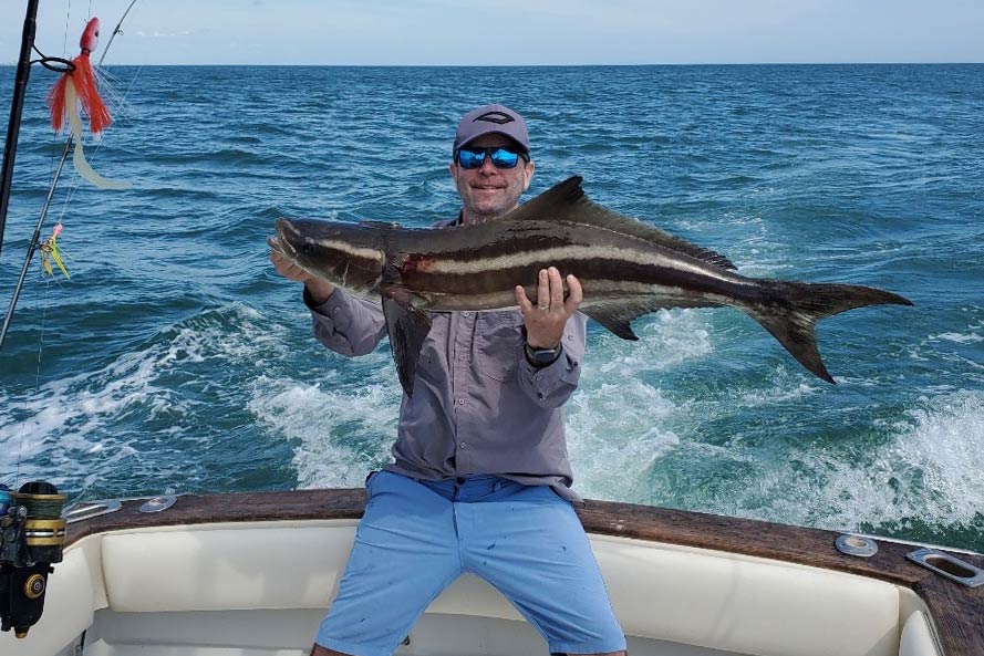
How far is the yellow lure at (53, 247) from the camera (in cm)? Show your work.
Edges: (59, 222), (66, 279)
Actual size: about 24.6 cm
Size in the image = sqrt((66 - 59)^2 + (279 - 222)^2) = 57 px
Focal length: about 850 px
Depth = focal length * actual size / size in the image = 850 * 24.6 / 57 = 366.8 cm
